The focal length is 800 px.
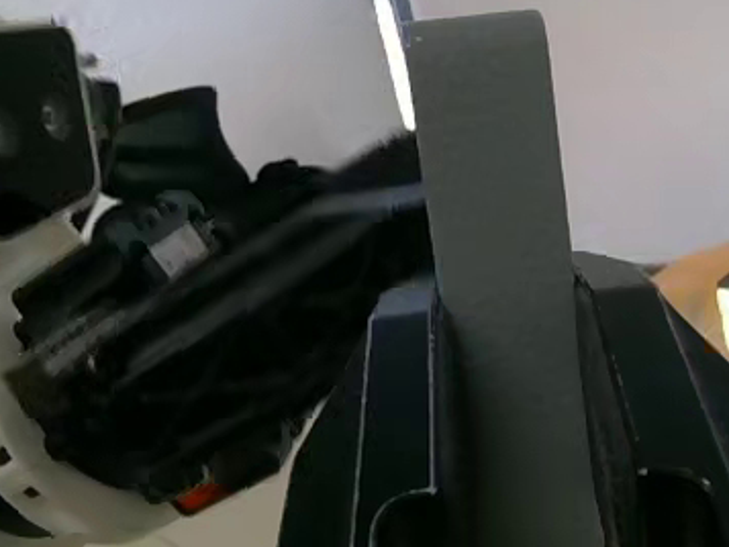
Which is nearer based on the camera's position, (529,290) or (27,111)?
(529,290)

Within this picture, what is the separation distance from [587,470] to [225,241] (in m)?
0.085

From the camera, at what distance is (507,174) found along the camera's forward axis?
9.0 centimetres

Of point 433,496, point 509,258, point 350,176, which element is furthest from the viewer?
point 350,176

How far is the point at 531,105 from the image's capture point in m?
0.090

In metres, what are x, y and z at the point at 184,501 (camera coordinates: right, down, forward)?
(-0.036, 0.046, 0.169)

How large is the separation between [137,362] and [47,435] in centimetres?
2.8

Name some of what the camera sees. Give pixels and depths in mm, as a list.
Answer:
- lid [487, 135]: 90 mm

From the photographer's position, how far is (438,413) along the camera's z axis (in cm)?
7.3

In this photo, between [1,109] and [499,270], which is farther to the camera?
[1,109]

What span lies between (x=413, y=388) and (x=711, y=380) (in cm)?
2.7

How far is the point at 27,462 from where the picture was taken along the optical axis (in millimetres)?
160

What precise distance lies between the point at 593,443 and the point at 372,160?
70 mm

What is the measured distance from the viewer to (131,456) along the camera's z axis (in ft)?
0.528

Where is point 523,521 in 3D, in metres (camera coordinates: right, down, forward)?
(0.018, 0.028, 0.091)

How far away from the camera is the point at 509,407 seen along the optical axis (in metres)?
0.092

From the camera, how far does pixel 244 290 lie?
0.464 ft

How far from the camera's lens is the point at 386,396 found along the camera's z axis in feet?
0.250
